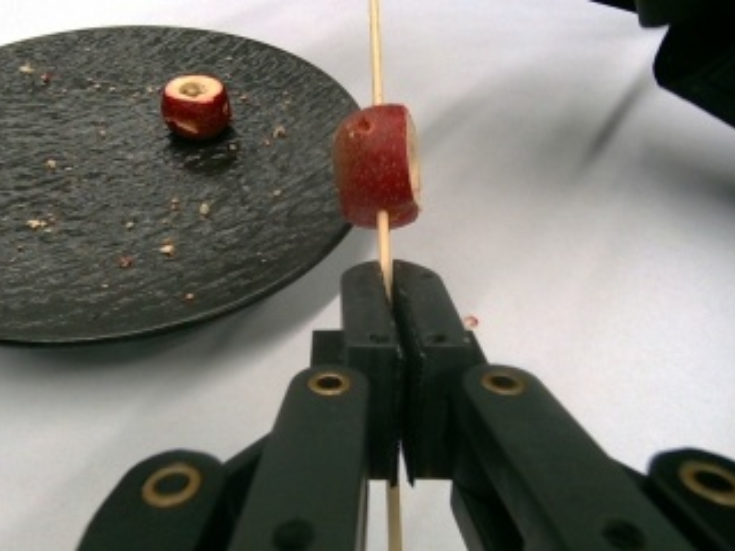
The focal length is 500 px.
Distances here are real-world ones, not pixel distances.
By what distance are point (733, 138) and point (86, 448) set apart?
364 millimetres

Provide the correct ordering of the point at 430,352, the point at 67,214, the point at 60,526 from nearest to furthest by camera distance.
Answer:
the point at 430,352
the point at 60,526
the point at 67,214

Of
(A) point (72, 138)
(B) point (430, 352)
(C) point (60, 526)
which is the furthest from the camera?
(A) point (72, 138)

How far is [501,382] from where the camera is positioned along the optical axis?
0.069 metres

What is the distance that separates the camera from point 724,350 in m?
0.198

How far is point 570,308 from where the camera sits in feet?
0.664

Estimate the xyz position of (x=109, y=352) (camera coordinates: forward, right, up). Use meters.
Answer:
(0.163, -0.087, -0.026)

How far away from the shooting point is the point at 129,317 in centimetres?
14.8

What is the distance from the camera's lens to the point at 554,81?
1.083 feet

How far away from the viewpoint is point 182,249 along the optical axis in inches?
7.15

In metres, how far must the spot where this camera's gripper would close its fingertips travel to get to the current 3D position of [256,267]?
0.071

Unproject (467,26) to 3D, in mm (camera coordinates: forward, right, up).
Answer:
(372, 73, 184)

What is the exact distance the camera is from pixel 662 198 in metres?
0.258

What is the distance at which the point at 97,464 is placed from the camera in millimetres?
139

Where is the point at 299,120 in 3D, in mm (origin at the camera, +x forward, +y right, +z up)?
(240, -33, 75)

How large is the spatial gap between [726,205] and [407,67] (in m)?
0.193

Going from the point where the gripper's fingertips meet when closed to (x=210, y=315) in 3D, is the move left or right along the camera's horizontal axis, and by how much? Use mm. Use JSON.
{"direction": "left", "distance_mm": 51}

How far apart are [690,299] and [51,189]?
0.267 m

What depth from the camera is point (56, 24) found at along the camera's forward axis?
1.003 ft

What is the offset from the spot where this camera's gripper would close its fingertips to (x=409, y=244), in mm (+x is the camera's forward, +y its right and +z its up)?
(101, 16, 21)

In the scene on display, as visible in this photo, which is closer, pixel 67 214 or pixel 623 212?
pixel 67 214

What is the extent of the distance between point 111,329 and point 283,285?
0.054 m

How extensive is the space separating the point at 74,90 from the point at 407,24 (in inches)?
9.19

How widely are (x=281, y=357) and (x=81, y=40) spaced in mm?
214

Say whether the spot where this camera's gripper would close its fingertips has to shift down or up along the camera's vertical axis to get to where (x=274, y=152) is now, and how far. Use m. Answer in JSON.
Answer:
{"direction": "up", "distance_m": 0.064}

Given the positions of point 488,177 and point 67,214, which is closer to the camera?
point 67,214

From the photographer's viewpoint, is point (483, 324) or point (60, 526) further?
point (483, 324)
